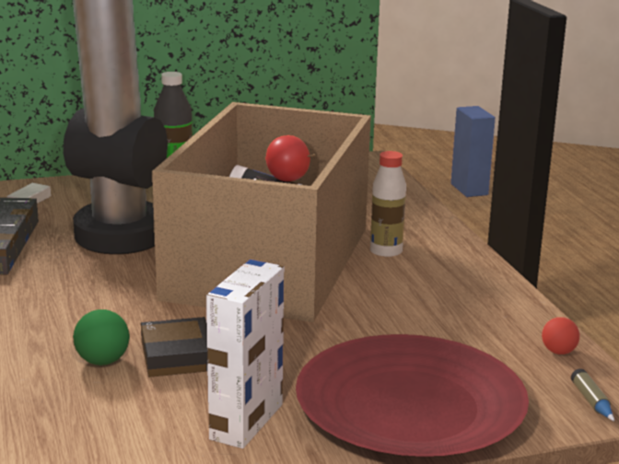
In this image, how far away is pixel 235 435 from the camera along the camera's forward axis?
1.092 meters

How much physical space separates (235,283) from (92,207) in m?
0.522

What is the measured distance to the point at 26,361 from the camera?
1243 millimetres

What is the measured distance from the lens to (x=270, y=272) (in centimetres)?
109.2

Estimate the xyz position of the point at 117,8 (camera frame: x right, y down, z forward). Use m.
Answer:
(-0.239, -0.278, 1.397)

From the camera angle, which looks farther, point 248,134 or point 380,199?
point 248,134

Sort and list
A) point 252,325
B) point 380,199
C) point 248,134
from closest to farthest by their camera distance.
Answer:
1. point 252,325
2. point 380,199
3. point 248,134

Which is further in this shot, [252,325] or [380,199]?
[380,199]

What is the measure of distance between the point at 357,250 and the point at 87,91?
0.419m

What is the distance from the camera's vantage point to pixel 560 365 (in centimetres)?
125.7

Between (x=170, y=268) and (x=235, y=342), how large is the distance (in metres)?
0.333

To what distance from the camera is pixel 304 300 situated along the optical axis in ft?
4.373

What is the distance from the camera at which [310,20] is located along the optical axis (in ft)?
6.210

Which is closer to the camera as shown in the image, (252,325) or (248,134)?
(252,325)

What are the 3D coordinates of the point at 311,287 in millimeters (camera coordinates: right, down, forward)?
(3, 66, 1324)

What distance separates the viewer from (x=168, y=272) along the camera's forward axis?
1366 millimetres

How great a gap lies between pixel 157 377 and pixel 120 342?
5.5 cm

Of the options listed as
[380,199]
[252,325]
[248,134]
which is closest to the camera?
[252,325]

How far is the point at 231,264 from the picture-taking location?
1340 millimetres

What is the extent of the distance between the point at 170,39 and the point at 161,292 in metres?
0.601

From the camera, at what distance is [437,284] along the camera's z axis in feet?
4.733

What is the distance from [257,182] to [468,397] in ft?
1.126

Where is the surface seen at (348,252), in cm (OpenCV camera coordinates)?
(5.3, 2.8, 150.3)
